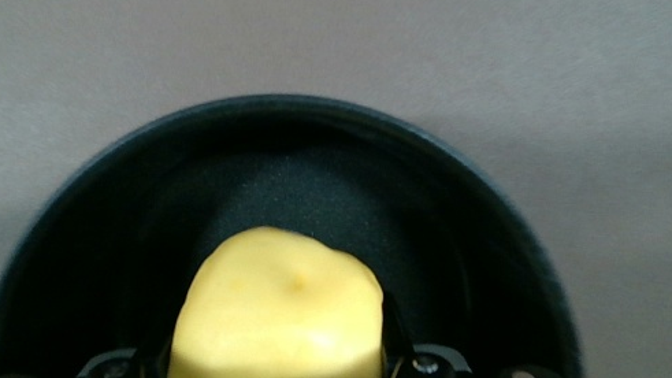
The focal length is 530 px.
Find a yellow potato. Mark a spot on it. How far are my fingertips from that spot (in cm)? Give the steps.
Where the fingertips would meet: pixel (281, 317), depth ≈ 16.4 cm
Yellow potato: pixel (275, 369), depth ≈ 12.3 cm
Ahead = object depth - fingertip depth = 12.3 - 16.4 = -4.1 cm
Right of the fingertips ≈ 0.1 cm
Down from the fingertips ≈ -0.3 cm
Straight-line distance = sqrt(ahead^2 + right^2 + down^2) = sqrt((-4.1)^2 + 0.1^2 + (-0.3)^2) = 4.1 cm
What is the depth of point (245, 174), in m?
0.229
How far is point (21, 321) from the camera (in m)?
0.155
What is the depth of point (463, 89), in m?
0.234
